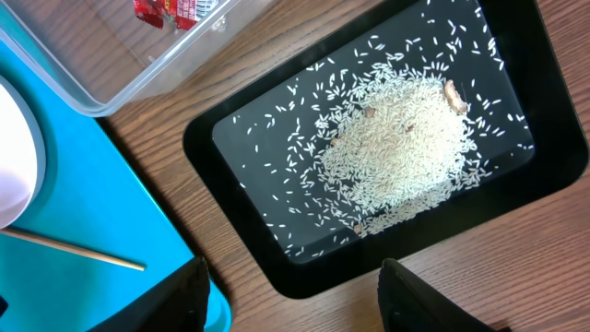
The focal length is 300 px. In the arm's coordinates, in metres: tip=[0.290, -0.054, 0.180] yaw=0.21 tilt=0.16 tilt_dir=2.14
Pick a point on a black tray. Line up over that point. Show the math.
Black tray: pixel (546, 170)
Where the gripper would land: (305, 147)
Offset right in the image ~ 0.207 m
Offset up in the image ~ -0.012 m
Image right, in the arm's axes = (cos(yaw), sin(yaw)) = (cos(0.21), sin(0.21)) = (0.978, 0.208)
Image up, in the arm's axes = (-sin(yaw), cos(yaw)) = (-0.208, 0.978)
Move = offset right * image right + offset up * image up = 0.207 * (0.978, 0.208) + (-0.012) * (-0.208, 0.978) = (0.205, 0.031) m
Goal = tip + move = (0.290, -0.054) + (0.205, 0.031) = (0.495, -0.023) m
Length of the move = sqrt(0.205**2 + 0.031**2) = 0.207 m
Already lined up (within 0.02 m)? 0.207 >= 0.02, so no
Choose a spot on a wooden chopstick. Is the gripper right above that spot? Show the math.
Wooden chopstick: pixel (40, 240)
Where the gripper would land: (305, 147)
Offset right in the image ~ -0.290 m
Offset up in the image ~ -0.112 m
Image right, in the arm's axes = (cos(yaw), sin(yaw)) = (cos(0.21), sin(0.21)) = (0.978, 0.208)
Image up, in the arm's axes = (-sin(yaw), cos(yaw)) = (-0.208, 0.978)
Move = offset right * image right + offset up * image up = -0.290 * (0.978, 0.208) + (-0.112) * (-0.208, 0.978) = (-0.260, -0.170) m
Goal = tip + move = (0.290, -0.054) + (-0.260, -0.170) = (0.030, -0.224) m
Length of the move = sqrt((-0.260)**2 + (-0.170)**2) = 0.311 m
Lined up (within 0.02 m)? 0.311 >= 0.02, so no
